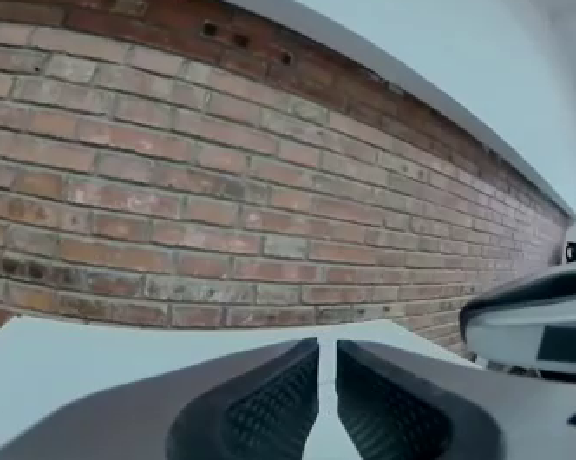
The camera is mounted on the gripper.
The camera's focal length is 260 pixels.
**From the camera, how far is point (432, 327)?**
96.5 centimetres

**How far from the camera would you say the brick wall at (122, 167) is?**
50.4 centimetres

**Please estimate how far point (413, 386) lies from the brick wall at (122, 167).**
60.5 centimetres

